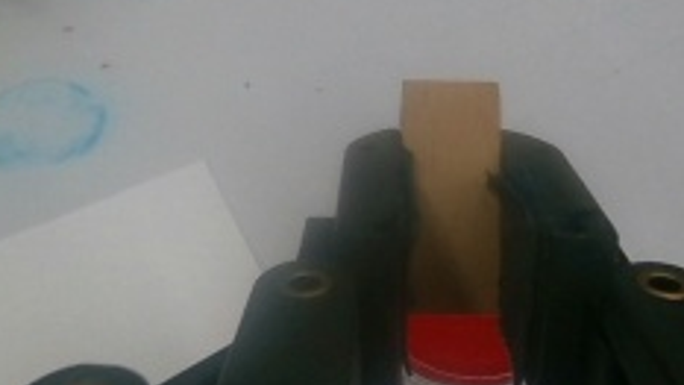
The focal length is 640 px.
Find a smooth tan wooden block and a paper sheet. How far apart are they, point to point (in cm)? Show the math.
Smooth tan wooden block: at (450, 110), depth ≈ 10.0 cm
Paper sheet: at (118, 283), depth ≈ 21.9 cm
Offset in the image plane ≈ 11.4 cm
Depth offset = 21.9 − 10.0 = 11.9 cm
Straight-line distance = √(offset in the image plane² + depth offset²) = √(11.4² + 11.9²) = 16.5 cm
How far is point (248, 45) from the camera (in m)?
0.288
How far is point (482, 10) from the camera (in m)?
0.319
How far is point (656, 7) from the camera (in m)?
0.336
